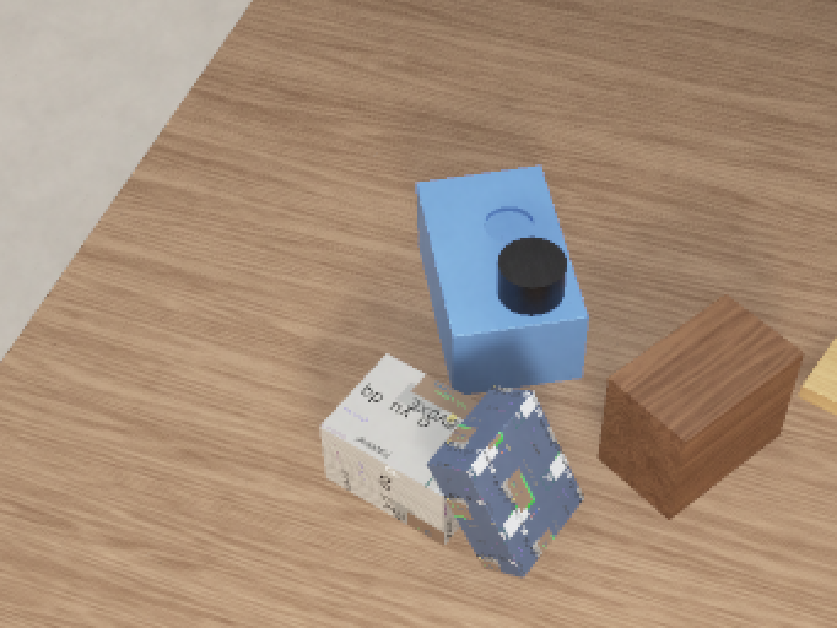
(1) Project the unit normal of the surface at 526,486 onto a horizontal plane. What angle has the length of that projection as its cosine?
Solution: Approximately 28 deg.
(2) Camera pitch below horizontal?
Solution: Approximately 48 deg.
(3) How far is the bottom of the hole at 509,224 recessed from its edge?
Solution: Approximately 0.2 in.
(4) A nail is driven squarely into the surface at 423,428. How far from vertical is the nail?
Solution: Approximately 0 deg.
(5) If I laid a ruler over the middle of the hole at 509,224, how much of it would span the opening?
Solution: Approximately 1.4 in.
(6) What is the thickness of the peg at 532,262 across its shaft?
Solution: Approximately 1.9 in.
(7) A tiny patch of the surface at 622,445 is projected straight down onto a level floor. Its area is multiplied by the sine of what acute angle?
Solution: Approximately 0 deg.
